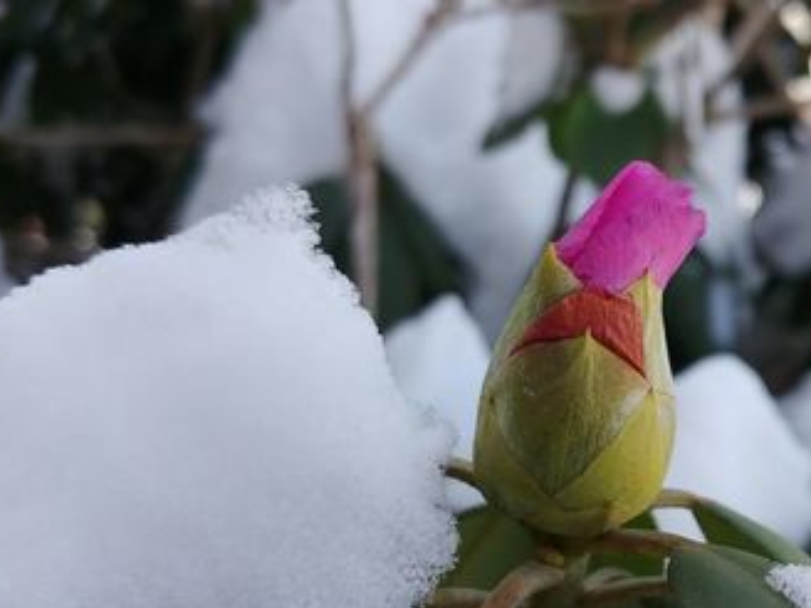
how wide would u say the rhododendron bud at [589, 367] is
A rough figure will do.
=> 0.02 m
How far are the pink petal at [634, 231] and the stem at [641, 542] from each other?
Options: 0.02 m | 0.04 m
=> 0.04 m
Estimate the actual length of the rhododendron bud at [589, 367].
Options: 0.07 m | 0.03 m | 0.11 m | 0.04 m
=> 0.04 m
